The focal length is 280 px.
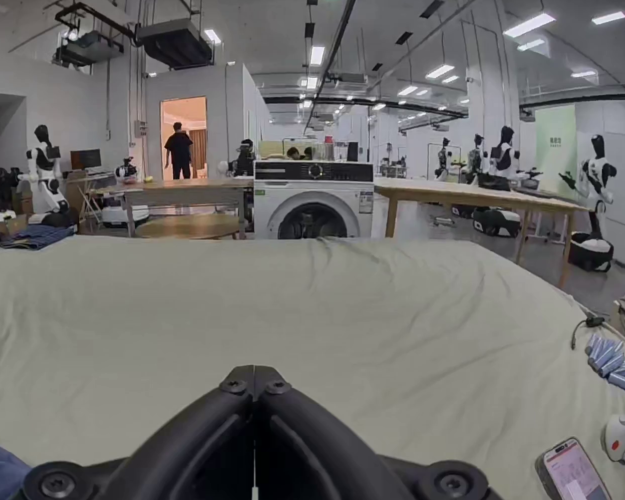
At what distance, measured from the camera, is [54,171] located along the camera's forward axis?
2605 mm

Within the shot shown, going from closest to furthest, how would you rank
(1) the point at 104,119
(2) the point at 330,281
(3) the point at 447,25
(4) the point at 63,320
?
(4) the point at 63,320, (2) the point at 330,281, (1) the point at 104,119, (3) the point at 447,25

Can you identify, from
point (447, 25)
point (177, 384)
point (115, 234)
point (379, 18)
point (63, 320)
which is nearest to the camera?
point (177, 384)

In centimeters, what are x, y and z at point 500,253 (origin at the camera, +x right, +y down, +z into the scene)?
(227.6, 5.5, 301.5)

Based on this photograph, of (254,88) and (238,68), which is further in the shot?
(254,88)

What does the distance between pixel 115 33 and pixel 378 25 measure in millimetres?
7126

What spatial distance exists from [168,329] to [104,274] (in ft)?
1.12

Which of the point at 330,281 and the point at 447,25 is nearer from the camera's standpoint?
the point at 330,281

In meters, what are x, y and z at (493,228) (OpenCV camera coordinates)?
(2.578, -0.283, 3.579)

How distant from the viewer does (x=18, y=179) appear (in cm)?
244.0

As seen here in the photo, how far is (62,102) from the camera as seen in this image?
134.06 inches

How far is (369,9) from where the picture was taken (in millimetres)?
5830

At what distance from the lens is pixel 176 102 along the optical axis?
558.7 cm

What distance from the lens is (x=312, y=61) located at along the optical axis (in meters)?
6.30

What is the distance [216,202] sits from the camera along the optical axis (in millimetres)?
1484

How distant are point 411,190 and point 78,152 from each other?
542.7 cm

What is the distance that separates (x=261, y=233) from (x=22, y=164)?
15.913 feet

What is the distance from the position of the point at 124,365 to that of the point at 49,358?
134 mm

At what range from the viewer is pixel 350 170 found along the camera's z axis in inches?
52.55

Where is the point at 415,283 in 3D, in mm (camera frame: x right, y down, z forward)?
(247, 78, 656)

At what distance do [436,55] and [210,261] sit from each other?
29.473 feet

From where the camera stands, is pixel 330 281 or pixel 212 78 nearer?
pixel 330 281

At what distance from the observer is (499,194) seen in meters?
1.55
